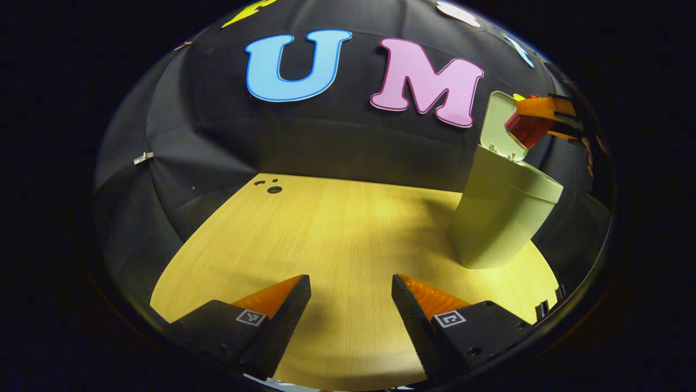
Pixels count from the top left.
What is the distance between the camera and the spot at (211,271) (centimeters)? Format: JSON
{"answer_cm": 24.9}
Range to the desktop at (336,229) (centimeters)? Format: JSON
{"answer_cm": 43.7}
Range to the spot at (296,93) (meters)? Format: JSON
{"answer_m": 0.403}
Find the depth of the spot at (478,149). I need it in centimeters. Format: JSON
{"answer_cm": 30.2}
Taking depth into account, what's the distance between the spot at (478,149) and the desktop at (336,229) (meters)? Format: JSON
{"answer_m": 0.415}
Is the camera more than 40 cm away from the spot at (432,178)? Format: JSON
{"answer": true}
